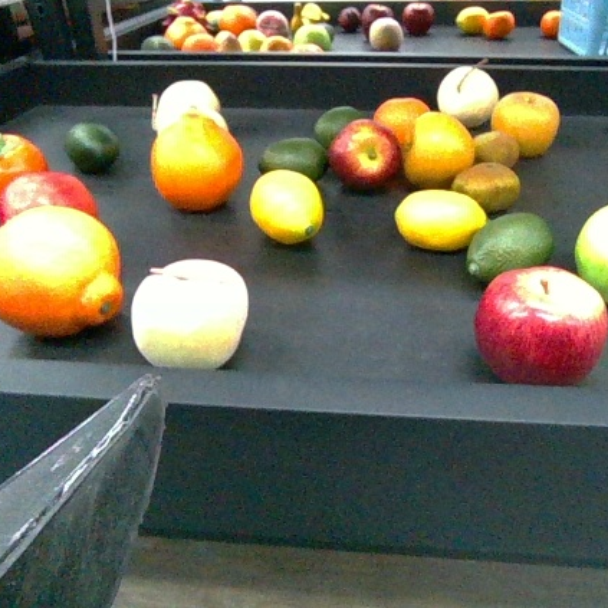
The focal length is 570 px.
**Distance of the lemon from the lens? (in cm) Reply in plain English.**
Somewhere near 52.3 cm.

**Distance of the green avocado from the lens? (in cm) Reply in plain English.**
Somewhere near 47.7 cm.

